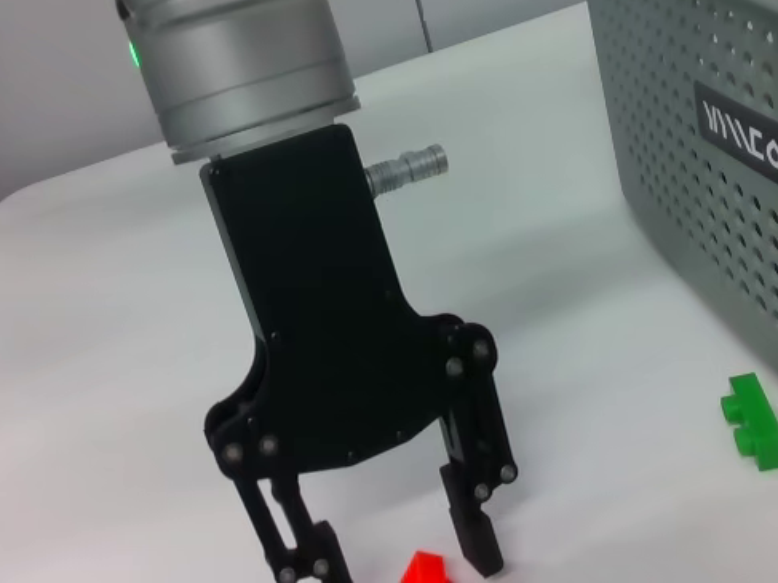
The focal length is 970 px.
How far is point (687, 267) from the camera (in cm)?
39.8
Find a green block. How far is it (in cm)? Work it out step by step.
Location: (754, 424)
Edge pixels: (733, 376), (772, 470)
Size in the image = sqrt((772 - 733)^2 + (470 - 376)^2) = 102 px
Actual size ≈ 3.4 cm
Depth = focal length * actual size / size in the image = 970 * 3.4 / 102 = 32.3 cm
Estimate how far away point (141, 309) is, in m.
0.500
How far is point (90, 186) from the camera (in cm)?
64.5
